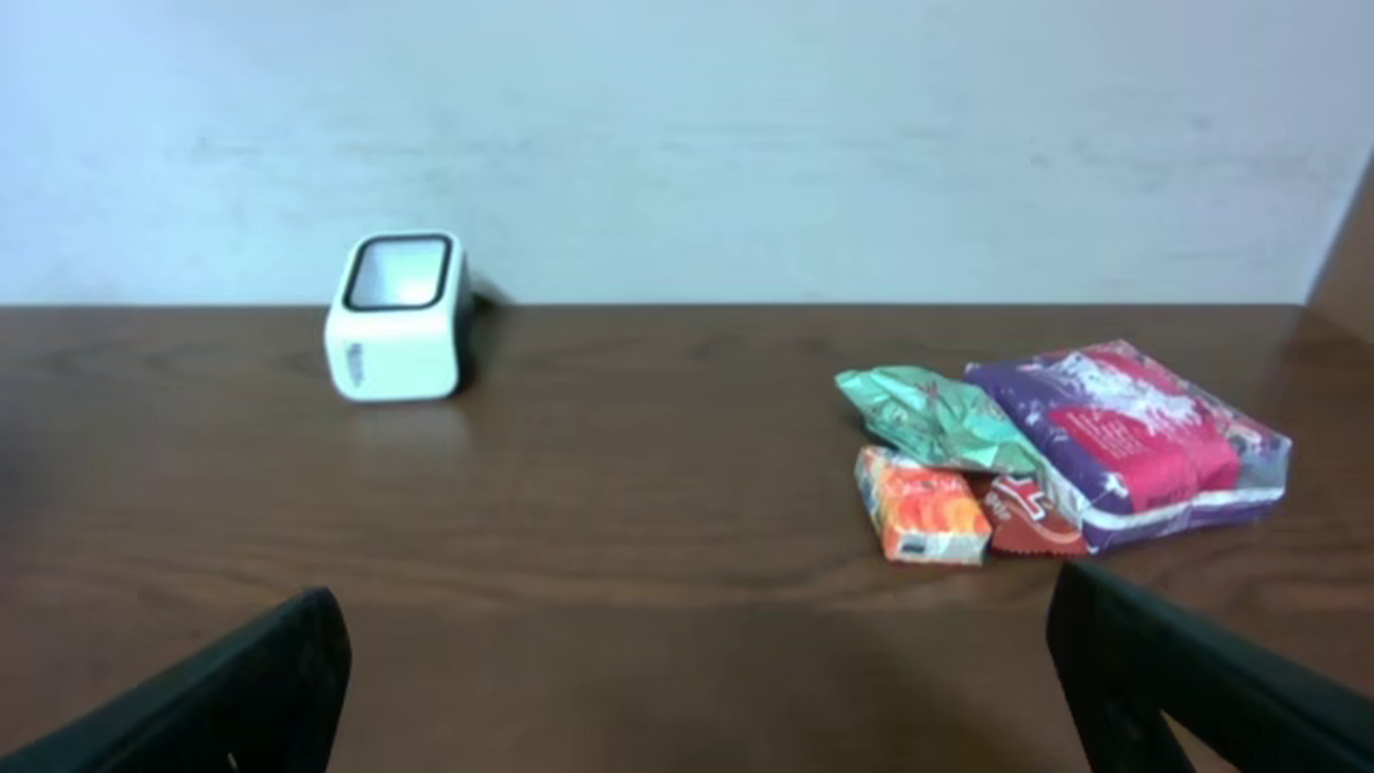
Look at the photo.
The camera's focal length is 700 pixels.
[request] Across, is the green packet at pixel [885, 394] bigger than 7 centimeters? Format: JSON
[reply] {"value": false}
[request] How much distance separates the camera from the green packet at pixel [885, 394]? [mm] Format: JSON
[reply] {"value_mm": 418}
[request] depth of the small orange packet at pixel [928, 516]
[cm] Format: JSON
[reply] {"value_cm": 35.9}
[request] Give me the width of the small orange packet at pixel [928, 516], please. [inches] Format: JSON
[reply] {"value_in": 2.3}
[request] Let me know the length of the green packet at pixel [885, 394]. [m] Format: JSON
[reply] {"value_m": 0.112}
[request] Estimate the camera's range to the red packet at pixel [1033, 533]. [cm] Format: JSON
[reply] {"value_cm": 35.7}
